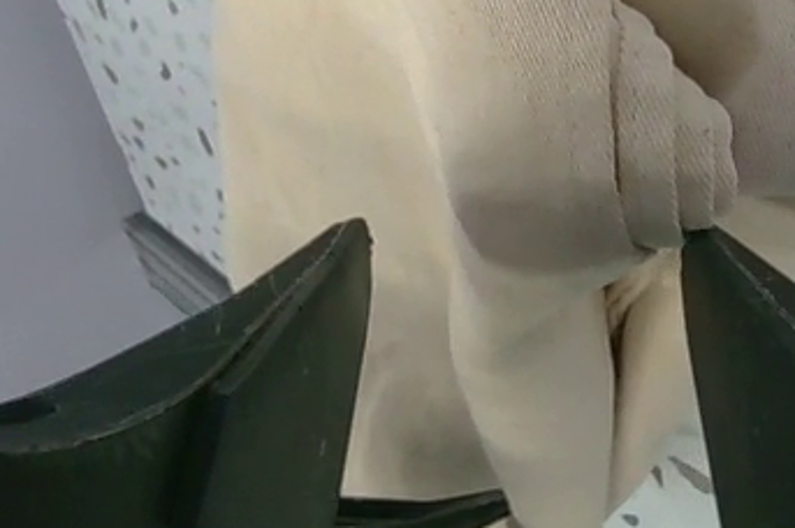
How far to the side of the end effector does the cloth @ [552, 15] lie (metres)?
0.004 m to the right
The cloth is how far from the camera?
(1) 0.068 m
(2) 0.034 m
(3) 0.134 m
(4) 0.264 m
3
